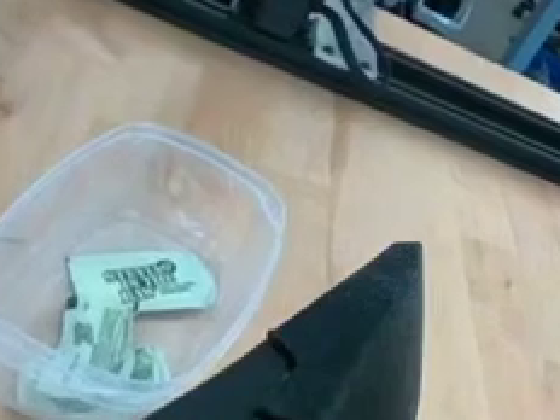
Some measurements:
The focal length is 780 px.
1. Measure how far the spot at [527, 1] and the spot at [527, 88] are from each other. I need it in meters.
3.005
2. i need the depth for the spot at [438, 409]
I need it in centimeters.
39.3
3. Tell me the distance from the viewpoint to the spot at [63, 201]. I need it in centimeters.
39.5
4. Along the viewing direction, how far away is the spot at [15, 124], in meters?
0.427
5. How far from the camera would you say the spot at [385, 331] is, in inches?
3.1
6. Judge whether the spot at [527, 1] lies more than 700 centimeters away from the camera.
No
